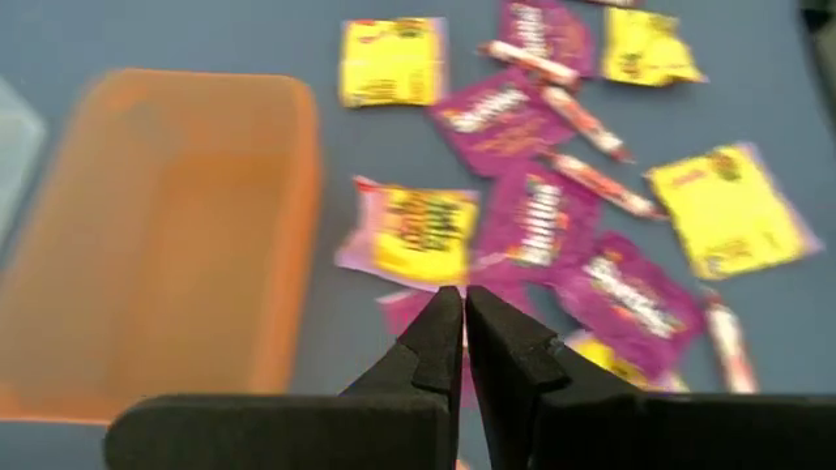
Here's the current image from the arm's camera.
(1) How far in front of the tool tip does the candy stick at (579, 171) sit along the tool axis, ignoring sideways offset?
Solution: Close to 19.0 centimetres.
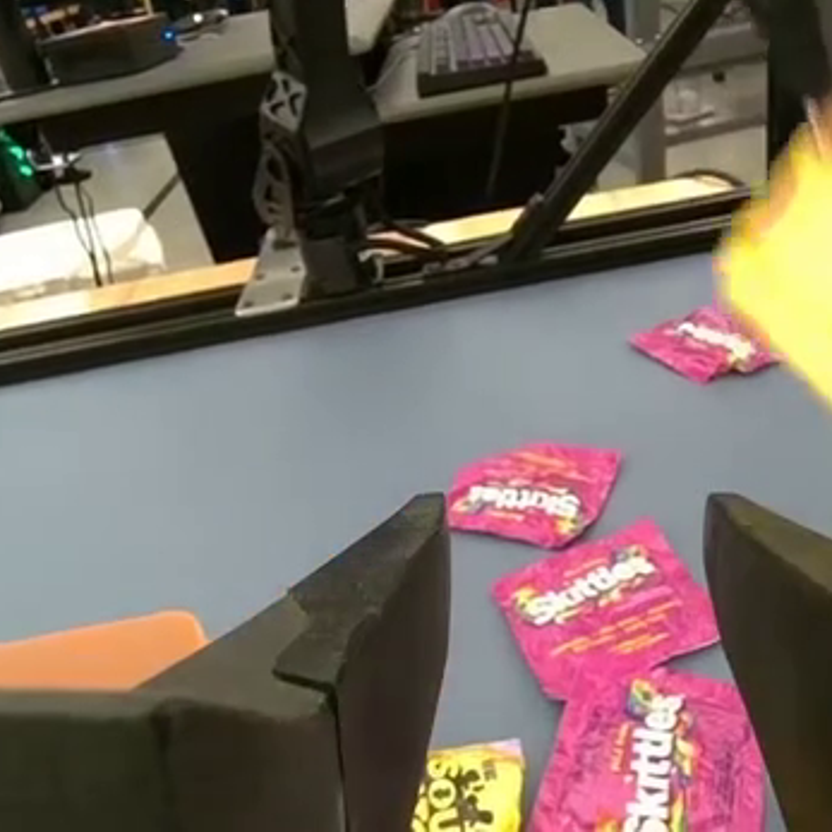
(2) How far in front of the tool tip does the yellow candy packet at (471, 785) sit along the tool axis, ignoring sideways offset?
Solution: Close to 9.6 centimetres.
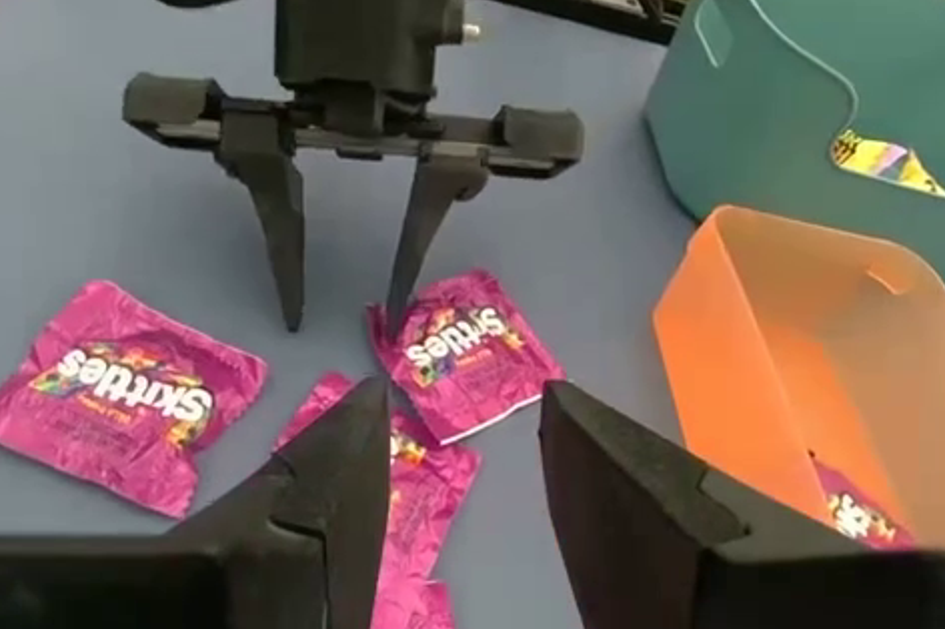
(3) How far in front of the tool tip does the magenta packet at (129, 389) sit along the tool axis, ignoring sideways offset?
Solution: Close to 11.1 centimetres.
